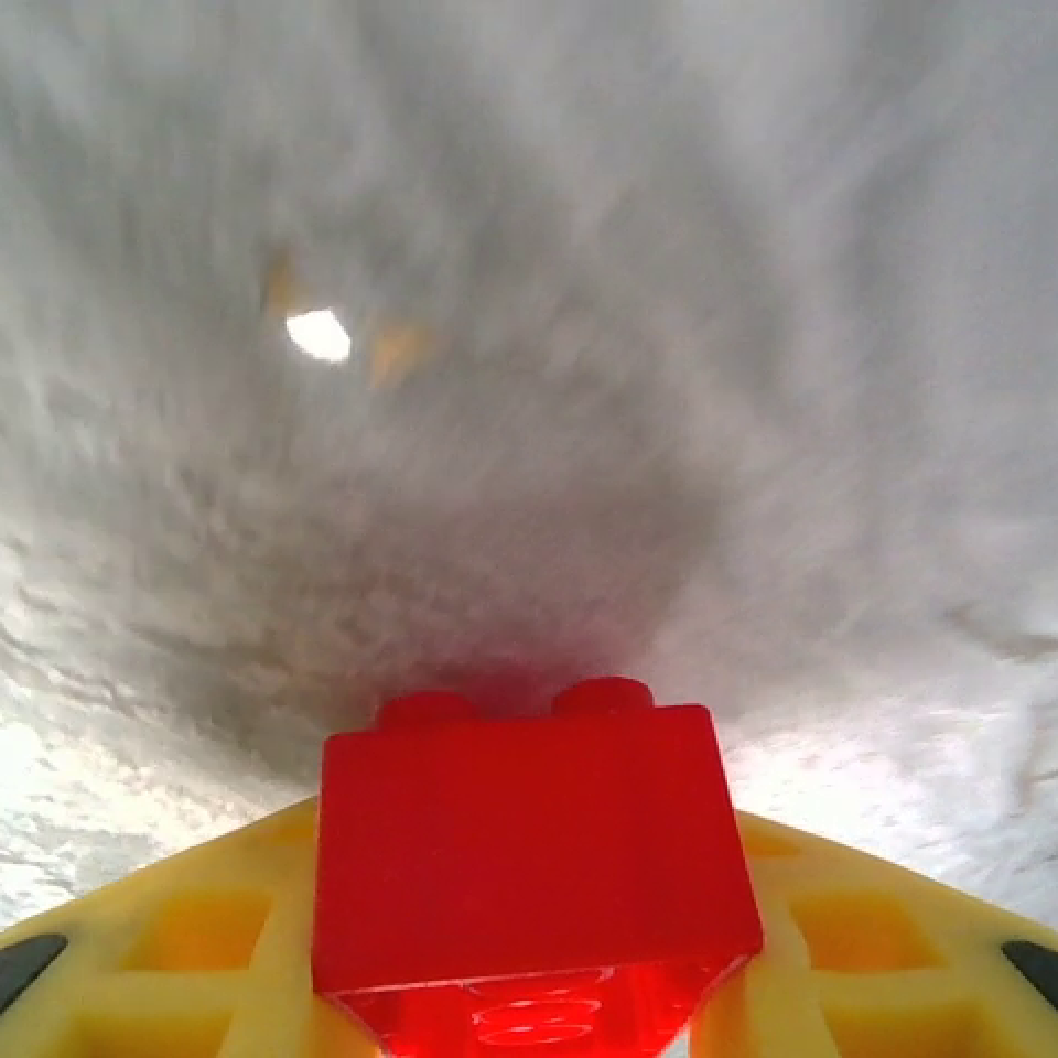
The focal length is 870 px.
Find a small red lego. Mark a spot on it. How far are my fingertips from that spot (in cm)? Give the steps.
Where the fingertips would meet: pixel (530, 855), depth ≈ 9.3 cm
Small red lego: pixel (534, 882), depth ≈ 6.2 cm
Forward = object depth - fingertip depth = 6.2 - 9.3 = -3.1 cm
Right of the fingertips ≈ 0.0 cm
Down from the fingertips ≈ -1.0 cm
Distance = √(forward² + right² + down²) = √((-3.1)² + 0.0² + (-1.0)²) = 3.3 cm
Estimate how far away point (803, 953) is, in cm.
6.1
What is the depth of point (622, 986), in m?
0.069
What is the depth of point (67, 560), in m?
0.062
